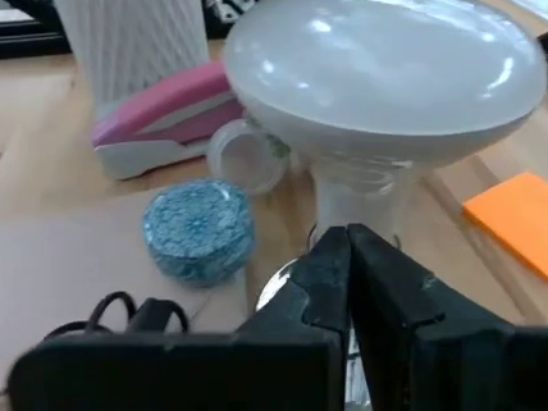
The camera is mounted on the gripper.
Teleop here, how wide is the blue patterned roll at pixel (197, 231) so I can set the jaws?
approx. 5.9 centimetres
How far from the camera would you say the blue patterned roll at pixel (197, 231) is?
approx. 22.9 centimetres
